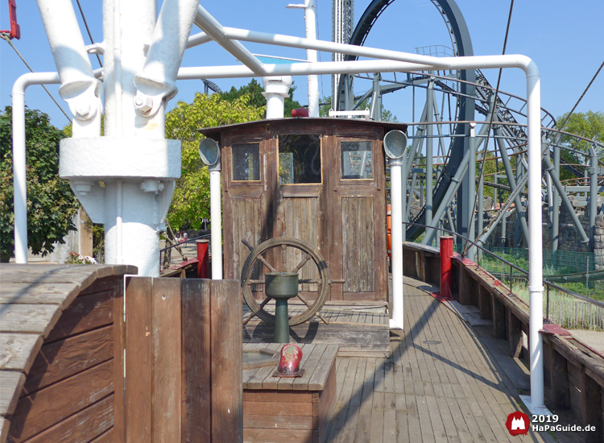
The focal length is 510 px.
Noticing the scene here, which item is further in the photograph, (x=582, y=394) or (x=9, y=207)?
(x=9, y=207)

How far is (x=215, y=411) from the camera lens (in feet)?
6.10

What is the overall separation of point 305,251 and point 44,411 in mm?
4021

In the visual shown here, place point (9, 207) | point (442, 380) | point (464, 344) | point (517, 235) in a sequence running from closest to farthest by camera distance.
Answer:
point (442, 380) < point (464, 344) < point (9, 207) < point (517, 235)

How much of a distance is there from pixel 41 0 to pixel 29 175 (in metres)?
8.41

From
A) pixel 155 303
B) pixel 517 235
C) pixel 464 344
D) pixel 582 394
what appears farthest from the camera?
pixel 517 235

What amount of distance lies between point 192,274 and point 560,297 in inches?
254

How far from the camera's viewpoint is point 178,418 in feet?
6.15

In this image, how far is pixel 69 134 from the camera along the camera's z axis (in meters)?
14.7

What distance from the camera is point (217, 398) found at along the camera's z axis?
1.88 m

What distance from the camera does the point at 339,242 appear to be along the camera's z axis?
20.5 feet

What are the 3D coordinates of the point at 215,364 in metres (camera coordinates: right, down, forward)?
(-0.32, 0.52, 1.87)

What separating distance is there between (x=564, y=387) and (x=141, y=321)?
366 cm

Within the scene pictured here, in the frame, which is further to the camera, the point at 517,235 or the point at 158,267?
the point at 517,235

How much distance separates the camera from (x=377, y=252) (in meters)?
6.23

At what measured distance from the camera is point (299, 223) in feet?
20.8

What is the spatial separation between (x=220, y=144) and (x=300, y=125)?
1.09m

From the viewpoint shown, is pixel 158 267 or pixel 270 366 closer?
pixel 158 267

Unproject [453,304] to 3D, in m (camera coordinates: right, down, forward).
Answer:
(2.44, 1.33, 8.26)

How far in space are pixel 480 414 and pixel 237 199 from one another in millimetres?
3736

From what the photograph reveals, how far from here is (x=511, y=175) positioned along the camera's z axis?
17141 mm

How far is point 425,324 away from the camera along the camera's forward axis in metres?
7.01

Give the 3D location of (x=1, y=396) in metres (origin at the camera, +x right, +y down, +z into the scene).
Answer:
(-0.70, 0.41, 1.20)
